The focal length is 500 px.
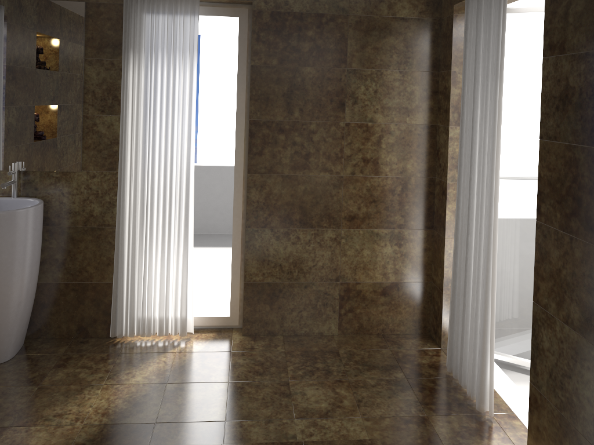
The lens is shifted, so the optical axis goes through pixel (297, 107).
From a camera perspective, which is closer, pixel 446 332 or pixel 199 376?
pixel 199 376

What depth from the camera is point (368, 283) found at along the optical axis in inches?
133

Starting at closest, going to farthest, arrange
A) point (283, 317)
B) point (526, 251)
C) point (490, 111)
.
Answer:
point (490, 111) → point (526, 251) → point (283, 317)

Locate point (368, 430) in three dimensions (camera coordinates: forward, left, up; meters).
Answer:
(2.39, -0.34, -1.54)

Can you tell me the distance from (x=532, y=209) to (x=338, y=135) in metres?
1.26

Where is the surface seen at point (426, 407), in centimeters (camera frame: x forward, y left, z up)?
(258, -67, -155)

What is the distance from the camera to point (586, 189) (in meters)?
1.88

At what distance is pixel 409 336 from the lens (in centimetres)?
337

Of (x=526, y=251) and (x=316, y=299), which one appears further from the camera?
(x=316, y=299)

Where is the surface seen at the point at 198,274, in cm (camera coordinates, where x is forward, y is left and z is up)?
(449, 89, -150)

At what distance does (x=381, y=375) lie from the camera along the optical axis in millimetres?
2872

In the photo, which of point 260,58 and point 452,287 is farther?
point 260,58

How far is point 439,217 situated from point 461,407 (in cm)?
109

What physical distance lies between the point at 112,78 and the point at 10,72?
24.3 inches

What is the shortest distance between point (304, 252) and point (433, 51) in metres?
1.60

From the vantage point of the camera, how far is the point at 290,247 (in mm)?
3313

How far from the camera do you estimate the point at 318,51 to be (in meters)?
3.31

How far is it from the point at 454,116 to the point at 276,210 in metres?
1.30

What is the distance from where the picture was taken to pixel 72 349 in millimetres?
3058

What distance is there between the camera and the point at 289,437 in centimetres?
232

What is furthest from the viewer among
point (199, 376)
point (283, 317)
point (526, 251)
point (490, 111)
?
point (283, 317)

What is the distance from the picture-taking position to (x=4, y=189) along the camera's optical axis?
10.3 feet

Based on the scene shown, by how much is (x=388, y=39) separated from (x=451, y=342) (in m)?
1.89
